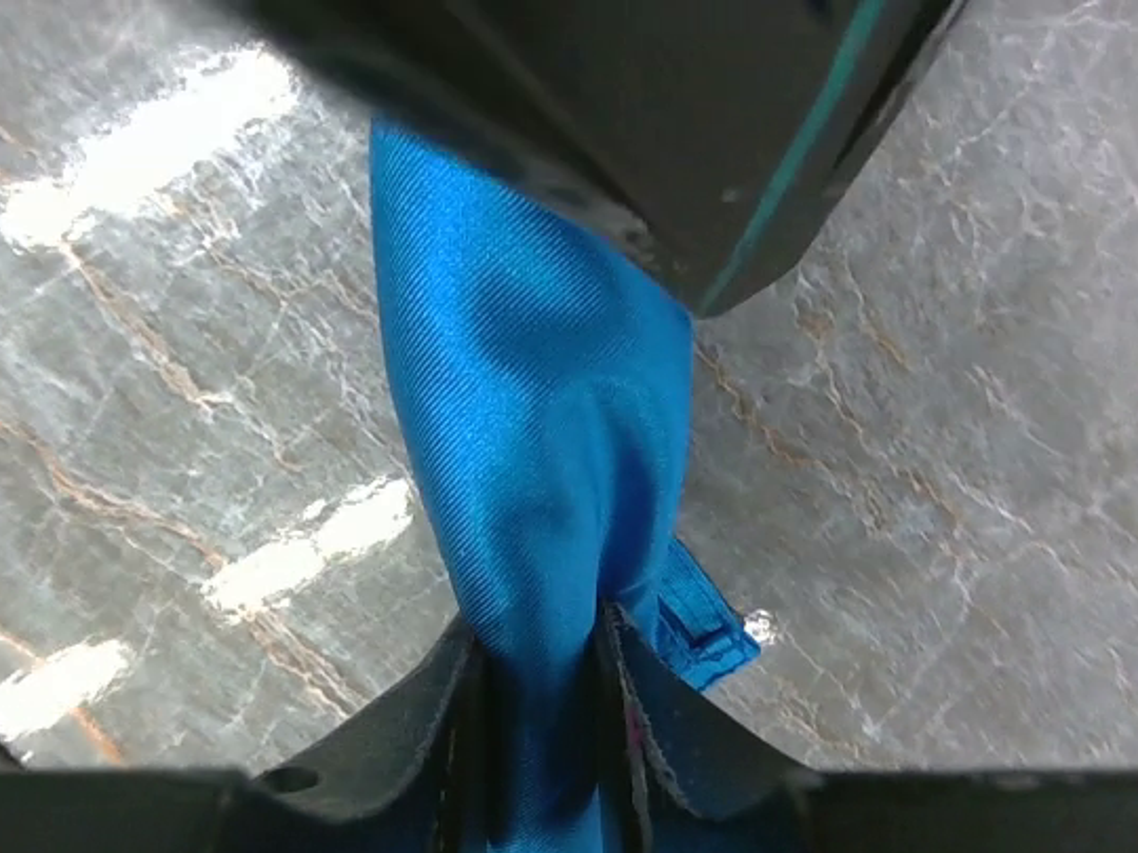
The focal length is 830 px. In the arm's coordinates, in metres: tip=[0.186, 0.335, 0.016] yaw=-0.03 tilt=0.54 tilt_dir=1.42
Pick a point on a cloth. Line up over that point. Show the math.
Cloth: at (538, 356)
Where the gripper would land: (544, 622)
Error right in the image ≈ -0.002 m
Error up in the image ≈ 0.051 m
Image right, in the arm's axes = (cos(yaw), sin(yaw)) = (cos(-0.03), sin(-0.03)) = (1.000, -0.030)
Image up, in the arm's axes = (-sin(yaw), cos(yaw)) = (0.030, 1.000)
Move = error right × image right + error up × image up = -0.002 × (1.000, -0.030) + 0.051 × (0.030, 1.000) = (0.000, 0.051) m
Goal = tip + move = (0.186, 0.335) + (0.000, 0.051) = (0.186, 0.386) m
Length of the move = √(0.000² + 0.051²) = 0.051 m
Already lined up (within 0.02 m)? 0.051 ≥ 0.02, so no
